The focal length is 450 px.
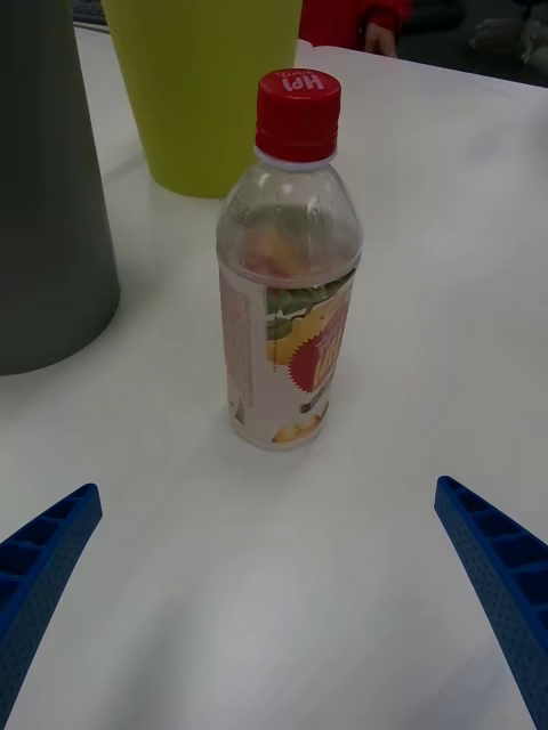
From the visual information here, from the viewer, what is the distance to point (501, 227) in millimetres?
463

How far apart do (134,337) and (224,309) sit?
0.507 ft

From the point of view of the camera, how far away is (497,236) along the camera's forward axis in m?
0.45

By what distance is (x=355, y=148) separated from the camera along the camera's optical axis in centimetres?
56.6

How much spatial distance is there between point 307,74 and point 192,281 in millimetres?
255

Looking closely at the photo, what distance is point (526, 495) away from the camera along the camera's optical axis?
281mm

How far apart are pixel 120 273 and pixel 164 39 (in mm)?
194

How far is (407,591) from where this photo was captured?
9.64 inches

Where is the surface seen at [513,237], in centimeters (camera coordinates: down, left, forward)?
(-13.2, -24.4, 45.1)

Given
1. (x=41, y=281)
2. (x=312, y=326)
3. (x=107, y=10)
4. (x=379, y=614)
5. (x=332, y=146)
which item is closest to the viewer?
(x=332, y=146)

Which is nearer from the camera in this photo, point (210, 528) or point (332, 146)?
point (332, 146)

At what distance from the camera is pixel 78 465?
0.938 ft

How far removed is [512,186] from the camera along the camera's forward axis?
51.5 centimetres

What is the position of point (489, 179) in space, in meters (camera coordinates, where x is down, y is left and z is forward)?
(-0.222, -0.256, 0.525)

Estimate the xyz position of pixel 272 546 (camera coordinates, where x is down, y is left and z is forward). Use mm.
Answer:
(104, 0, 258)

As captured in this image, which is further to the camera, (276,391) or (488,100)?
(488,100)

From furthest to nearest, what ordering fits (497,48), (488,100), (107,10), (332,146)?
(497,48) > (488,100) > (107,10) > (332,146)

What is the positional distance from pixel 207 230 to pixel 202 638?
0.35 m

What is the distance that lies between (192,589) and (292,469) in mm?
91

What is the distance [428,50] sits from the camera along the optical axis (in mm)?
3097

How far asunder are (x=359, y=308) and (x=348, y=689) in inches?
10.55

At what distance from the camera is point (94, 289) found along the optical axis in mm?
325

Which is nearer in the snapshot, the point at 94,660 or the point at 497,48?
the point at 94,660
